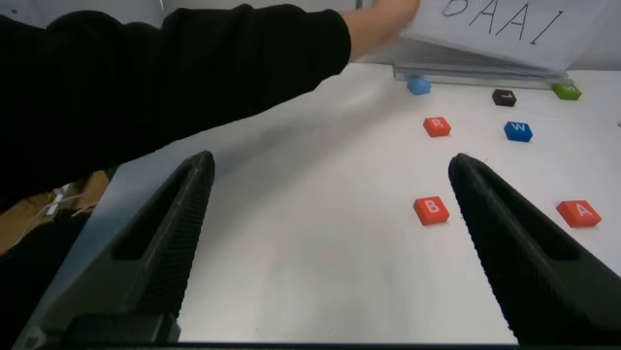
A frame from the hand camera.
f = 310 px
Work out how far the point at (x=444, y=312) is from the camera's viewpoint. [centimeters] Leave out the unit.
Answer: 29.9
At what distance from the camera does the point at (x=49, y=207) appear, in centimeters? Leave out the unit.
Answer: 120.1
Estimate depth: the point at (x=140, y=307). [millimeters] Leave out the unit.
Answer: 68
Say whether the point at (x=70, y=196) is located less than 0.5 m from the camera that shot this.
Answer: No.
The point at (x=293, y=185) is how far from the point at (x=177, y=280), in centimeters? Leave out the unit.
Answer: 32.1
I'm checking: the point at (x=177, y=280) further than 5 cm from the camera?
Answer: Yes.
